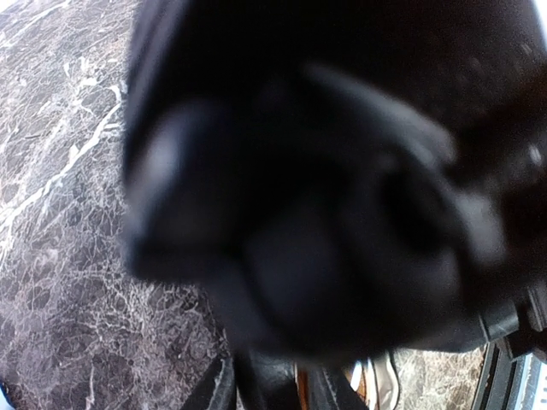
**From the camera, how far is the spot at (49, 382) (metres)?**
Around 0.116m.

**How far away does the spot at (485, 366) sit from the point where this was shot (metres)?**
Around 0.153m.

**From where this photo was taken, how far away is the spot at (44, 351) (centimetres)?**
Around 12.3cm.

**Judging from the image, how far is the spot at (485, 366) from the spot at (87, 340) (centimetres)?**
Around 26.9cm.

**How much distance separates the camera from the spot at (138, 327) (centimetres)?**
Around 14.1cm.

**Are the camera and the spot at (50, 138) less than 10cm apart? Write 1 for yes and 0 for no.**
0

